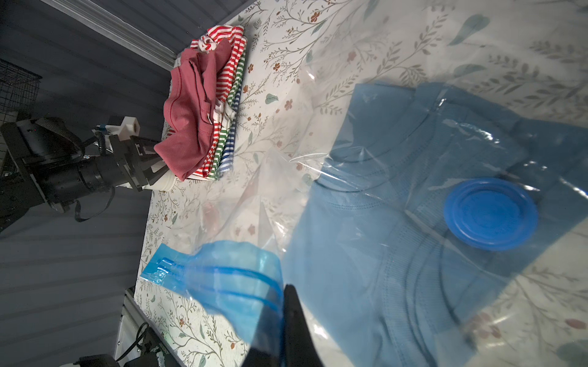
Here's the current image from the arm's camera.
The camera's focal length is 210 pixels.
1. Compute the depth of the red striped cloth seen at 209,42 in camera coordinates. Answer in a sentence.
It's about 41.3 centimetres away.
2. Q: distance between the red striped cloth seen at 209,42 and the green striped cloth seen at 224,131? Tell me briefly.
Estimated: 18.0 centimetres.
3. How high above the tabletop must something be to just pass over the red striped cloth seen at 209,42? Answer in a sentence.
It reaches 5.8 centimetres.
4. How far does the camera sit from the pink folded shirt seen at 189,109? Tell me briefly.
Maybe 40.7 centimetres.
